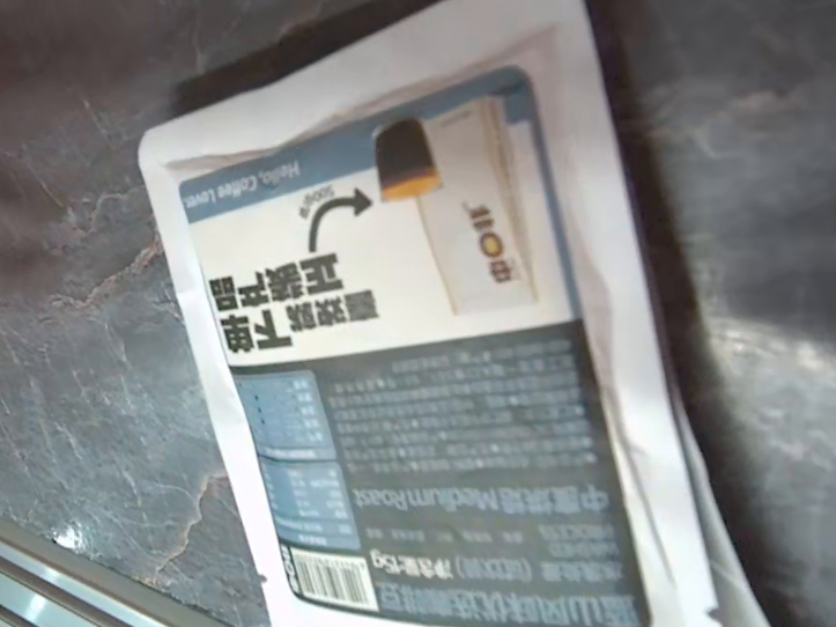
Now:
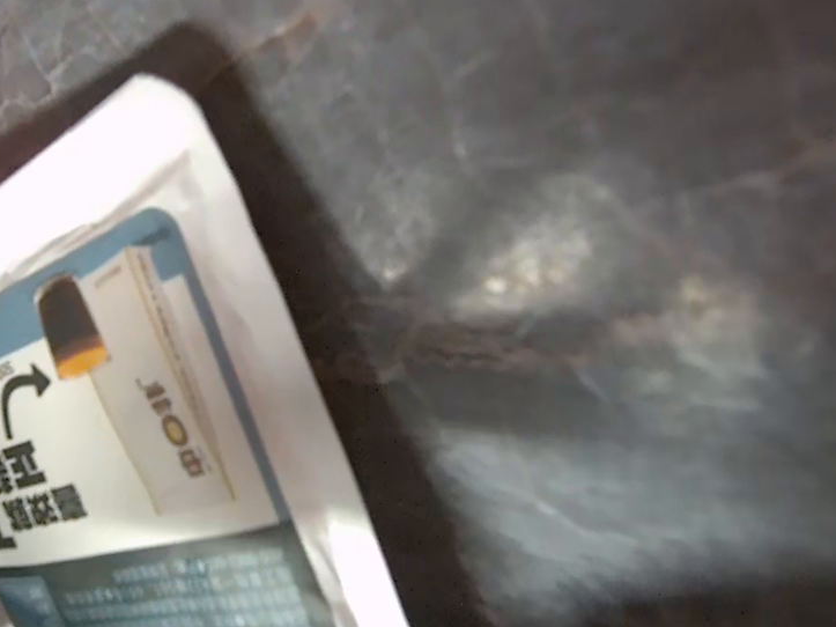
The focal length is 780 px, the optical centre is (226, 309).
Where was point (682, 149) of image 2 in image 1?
out of view
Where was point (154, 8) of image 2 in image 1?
out of view
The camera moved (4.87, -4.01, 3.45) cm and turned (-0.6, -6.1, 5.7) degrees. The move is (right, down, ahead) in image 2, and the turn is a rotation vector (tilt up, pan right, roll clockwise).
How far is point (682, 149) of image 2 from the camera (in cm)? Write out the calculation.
Same point in image 1: out of view, so can't triangulate
Depth ≈ 6.5 cm
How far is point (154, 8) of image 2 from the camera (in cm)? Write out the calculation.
Same point in image 1: out of view, so can't triangulate
Depth ≈ 9.6 cm
